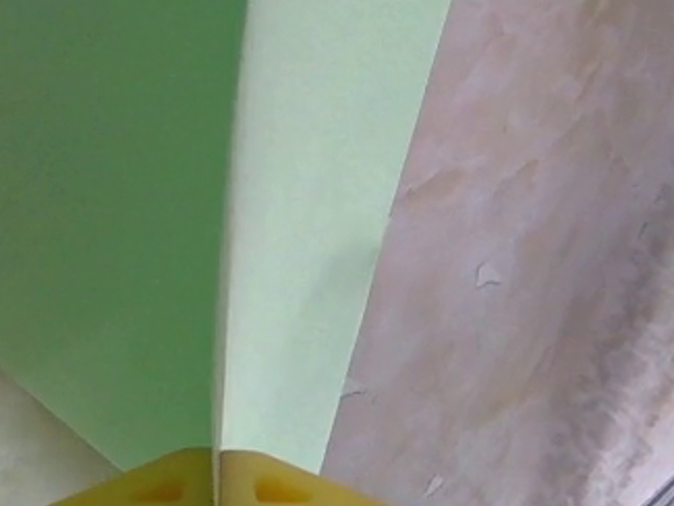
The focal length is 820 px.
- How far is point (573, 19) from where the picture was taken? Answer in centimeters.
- 19.0 centimeters
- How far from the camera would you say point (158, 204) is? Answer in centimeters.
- 8.8 centimeters
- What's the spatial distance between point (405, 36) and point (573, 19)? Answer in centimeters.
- 8.7 centimeters
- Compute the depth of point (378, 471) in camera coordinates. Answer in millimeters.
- 214 millimeters
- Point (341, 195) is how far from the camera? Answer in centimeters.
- 12.1 centimeters
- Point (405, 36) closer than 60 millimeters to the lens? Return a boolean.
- false
